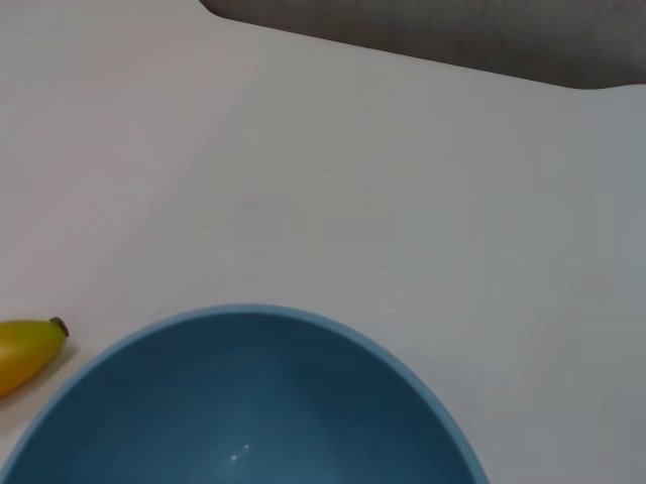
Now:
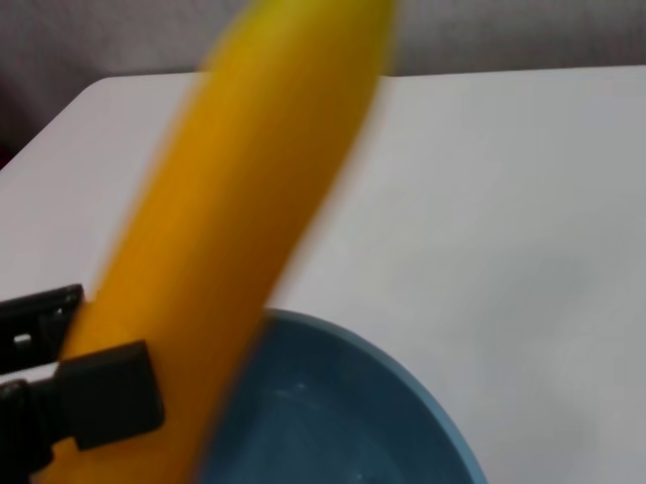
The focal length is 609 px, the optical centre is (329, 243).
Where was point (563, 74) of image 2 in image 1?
[359, 51]
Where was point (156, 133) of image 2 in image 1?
out of view
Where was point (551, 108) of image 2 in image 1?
[340, 80]
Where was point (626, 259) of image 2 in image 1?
[356, 218]
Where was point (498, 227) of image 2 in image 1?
[268, 174]
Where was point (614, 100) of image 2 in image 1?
[390, 84]
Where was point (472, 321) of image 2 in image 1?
[224, 250]
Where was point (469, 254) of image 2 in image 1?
[238, 193]
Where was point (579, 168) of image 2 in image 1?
[346, 137]
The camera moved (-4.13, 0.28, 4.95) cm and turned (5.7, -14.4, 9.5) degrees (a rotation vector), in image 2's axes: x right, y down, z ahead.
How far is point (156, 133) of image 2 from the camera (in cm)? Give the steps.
In image 1: out of view, so can't triangulate
Depth ≈ 58.1 cm
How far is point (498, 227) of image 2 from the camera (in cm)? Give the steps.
In image 1: (268, 174)
Lens distortion: small
Corrected for the turn = (268, 174) rotated by (-5.7, 14.4, -9.5) degrees = (416, 233)
Disparity in x = 416 - 498 = -82 px
Pixels from centre = 416 - 329 = 87 px
Depth = (focal length × move right - pixels from centre × move ahead) / disparity = (609 × (-4.13) - 87 × 4.95) / (-82) = (-2515.17 - 430.65) / (-82) = -2945.82 / (-82) = 35.9 cm
